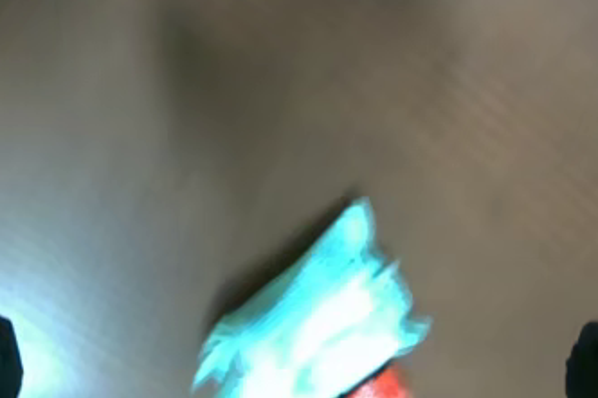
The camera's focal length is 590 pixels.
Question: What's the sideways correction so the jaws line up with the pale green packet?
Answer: Just about 2.0 centimetres to the right.

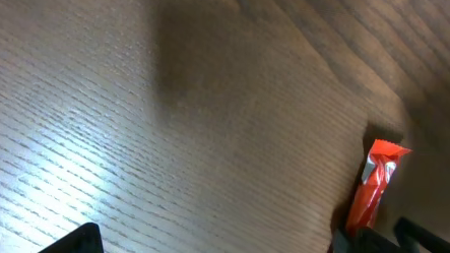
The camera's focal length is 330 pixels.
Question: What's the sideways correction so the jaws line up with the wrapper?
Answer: Just about 10.8 centimetres to the right.

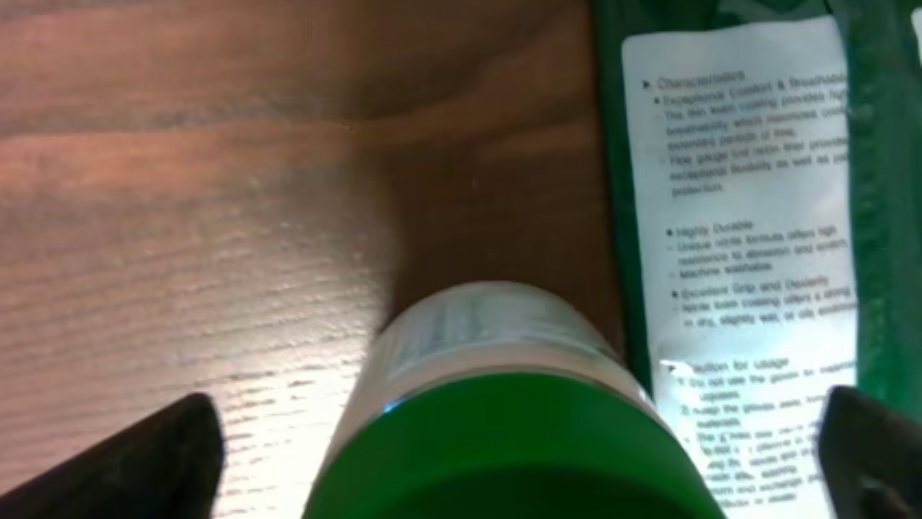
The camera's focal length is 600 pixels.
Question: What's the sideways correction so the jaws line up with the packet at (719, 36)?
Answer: Just about 5.0 centimetres to the right.

